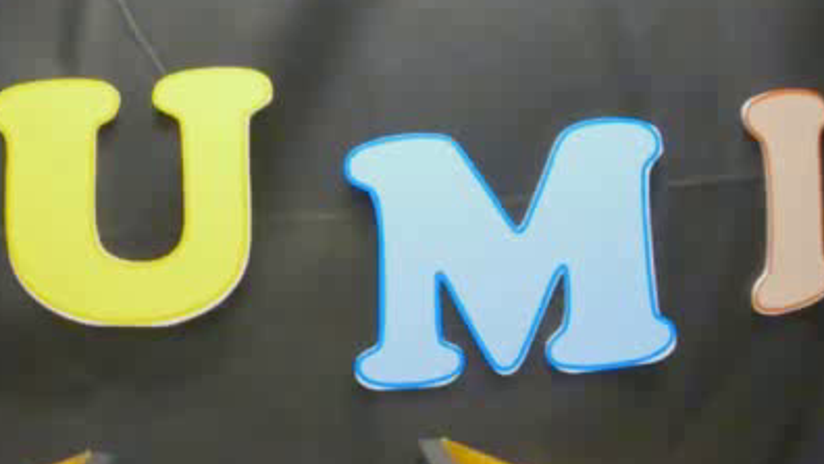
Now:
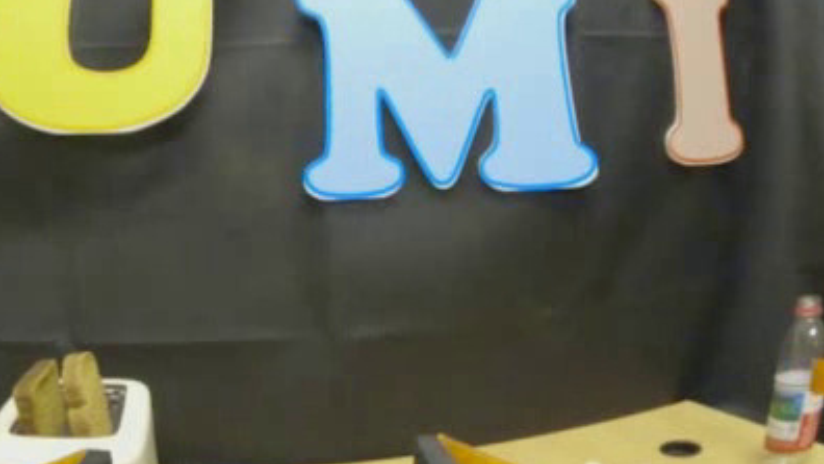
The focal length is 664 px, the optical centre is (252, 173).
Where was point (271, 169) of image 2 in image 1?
[321, 355]
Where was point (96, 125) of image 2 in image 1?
[134, 318]
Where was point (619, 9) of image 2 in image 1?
[709, 147]
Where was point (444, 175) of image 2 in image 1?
[507, 361]
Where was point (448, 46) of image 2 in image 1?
[516, 217]
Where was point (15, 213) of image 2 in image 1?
[54, 402]
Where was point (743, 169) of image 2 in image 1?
out of view
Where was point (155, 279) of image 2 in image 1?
out of view
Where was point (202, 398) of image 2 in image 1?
out of view
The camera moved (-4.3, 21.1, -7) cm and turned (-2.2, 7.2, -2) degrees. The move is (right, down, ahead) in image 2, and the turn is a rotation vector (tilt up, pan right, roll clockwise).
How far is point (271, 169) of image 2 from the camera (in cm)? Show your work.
Same point in image 1: (321, 355)
Lens distortion: too large to triangulate
Depth ≈ 78.1 cm
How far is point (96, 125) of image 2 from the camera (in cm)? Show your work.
Same point in image 1: (134, 318)
Lens distortion: too large to triangulate
Depth ≈ 77.1 cm
